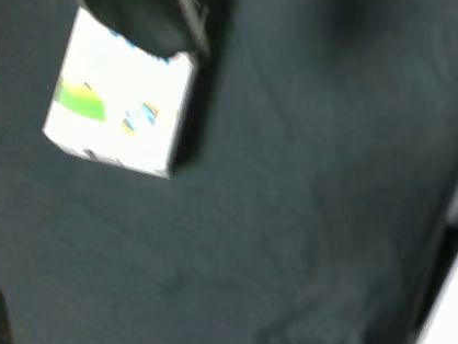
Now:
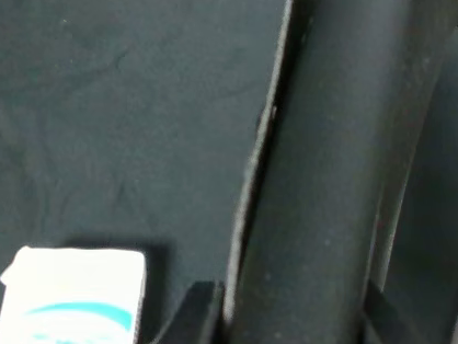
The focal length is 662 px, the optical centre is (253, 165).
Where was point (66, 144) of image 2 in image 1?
out of view
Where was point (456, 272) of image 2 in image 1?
out of view
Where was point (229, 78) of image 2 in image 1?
out of view
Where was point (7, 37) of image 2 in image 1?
out of view
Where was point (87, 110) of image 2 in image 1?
out of view
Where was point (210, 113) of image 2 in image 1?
out of view
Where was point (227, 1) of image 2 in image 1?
out of view
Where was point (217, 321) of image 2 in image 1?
on the gripper
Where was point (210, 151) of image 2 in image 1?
out of view
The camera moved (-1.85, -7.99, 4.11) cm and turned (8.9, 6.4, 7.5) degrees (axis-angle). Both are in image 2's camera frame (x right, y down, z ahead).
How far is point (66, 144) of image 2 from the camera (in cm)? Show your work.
Match in image 1: out of view, so can't triangulate
Depth ≈ 39.8 cm
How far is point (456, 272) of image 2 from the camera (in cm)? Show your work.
Match in image 1: out of view, so can't triangulate
Depth ≈ 39.7 cm
